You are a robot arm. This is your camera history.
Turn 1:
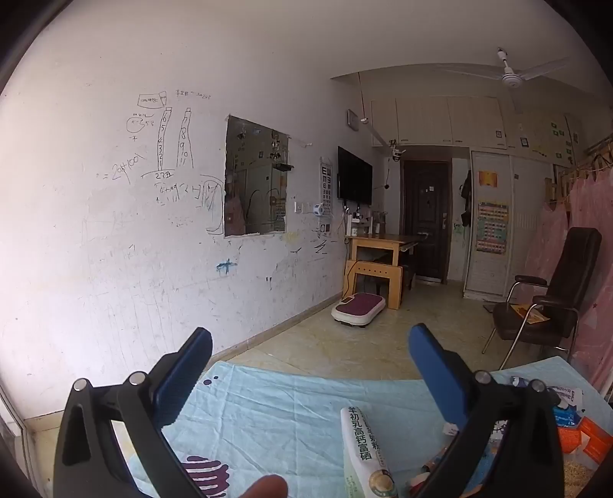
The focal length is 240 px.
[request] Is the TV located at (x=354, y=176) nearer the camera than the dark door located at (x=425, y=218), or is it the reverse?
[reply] The TV
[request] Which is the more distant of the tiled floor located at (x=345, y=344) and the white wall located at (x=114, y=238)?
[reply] The tiled floor
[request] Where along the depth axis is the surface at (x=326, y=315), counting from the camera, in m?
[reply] 2.20 m
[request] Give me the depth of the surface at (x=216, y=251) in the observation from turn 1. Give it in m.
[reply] 1.28 m
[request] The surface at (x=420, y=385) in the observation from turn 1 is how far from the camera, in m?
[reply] 0.24 m
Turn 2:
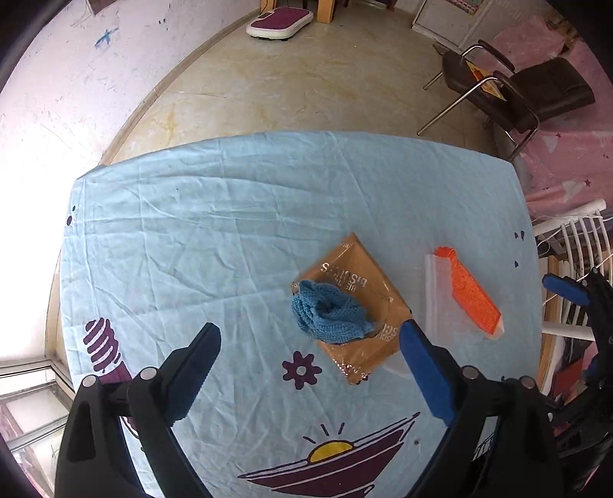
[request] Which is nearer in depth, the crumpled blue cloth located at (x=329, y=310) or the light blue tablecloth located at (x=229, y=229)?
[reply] The crumpled blue cloth
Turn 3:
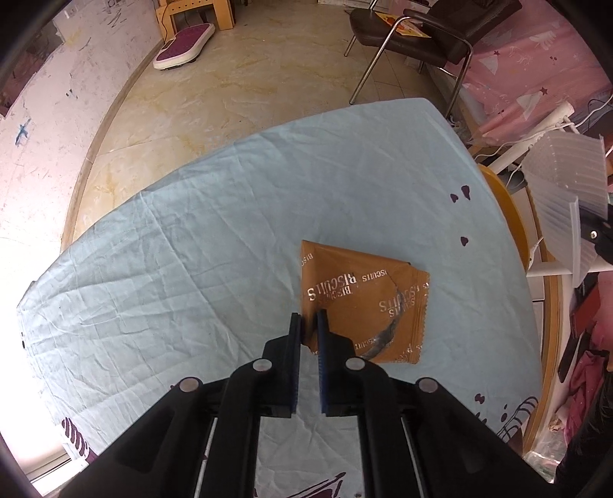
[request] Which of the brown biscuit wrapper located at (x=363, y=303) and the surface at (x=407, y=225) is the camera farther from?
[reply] The surface at (x=407, y=225)
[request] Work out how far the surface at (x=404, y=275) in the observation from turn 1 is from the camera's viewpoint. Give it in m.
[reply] 2.37 m
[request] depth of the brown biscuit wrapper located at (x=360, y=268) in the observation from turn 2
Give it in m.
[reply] 0.16 m
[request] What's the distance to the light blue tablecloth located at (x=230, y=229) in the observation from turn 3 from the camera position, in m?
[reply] 0.14 m
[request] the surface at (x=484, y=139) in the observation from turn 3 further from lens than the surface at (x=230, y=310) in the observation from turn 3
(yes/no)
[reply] Yes
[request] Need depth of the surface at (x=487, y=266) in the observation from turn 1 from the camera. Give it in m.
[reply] 2.40 m
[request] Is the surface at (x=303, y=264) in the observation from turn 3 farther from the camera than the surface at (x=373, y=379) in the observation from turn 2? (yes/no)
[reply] No
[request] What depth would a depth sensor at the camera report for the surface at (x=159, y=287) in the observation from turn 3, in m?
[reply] 0.13 m
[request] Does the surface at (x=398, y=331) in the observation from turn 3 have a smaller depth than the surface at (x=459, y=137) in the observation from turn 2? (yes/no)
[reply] Yes
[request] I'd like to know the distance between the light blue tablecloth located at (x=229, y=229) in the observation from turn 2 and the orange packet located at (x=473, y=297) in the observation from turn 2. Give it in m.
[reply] 0.20 m
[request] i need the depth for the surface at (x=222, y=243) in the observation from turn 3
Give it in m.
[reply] 0.14 m
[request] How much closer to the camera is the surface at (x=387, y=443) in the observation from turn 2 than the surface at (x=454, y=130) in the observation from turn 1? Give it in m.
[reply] 2.18 m
